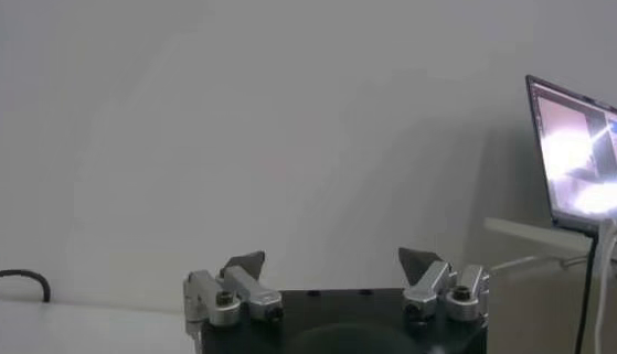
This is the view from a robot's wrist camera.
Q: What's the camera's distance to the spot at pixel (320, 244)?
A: 23.2 in
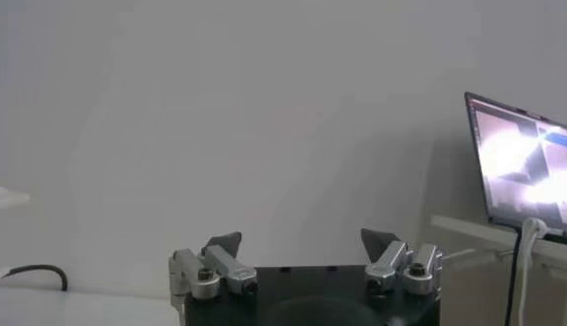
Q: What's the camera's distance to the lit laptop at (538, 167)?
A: 25.0 in
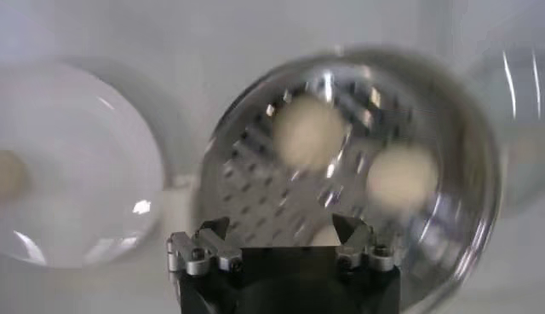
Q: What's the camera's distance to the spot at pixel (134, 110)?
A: 15.5 in
